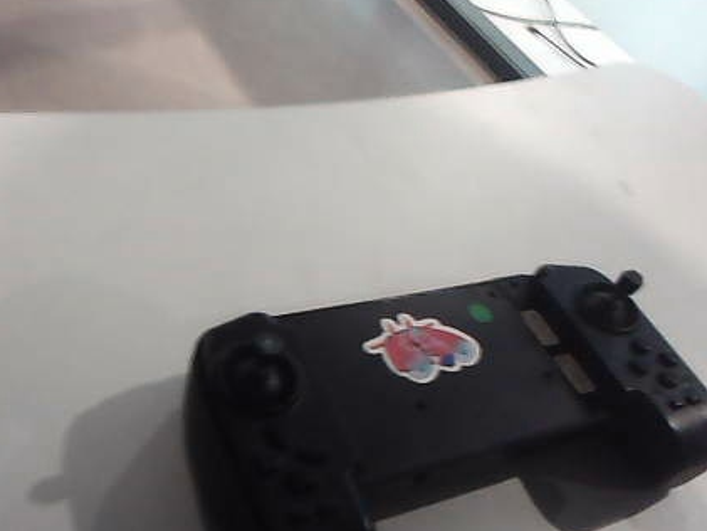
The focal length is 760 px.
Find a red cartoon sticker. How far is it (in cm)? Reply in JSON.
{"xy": [418, 348], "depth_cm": 32.4}
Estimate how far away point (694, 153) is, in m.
0.560
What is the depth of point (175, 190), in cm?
39.1
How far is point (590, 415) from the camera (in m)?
0.326
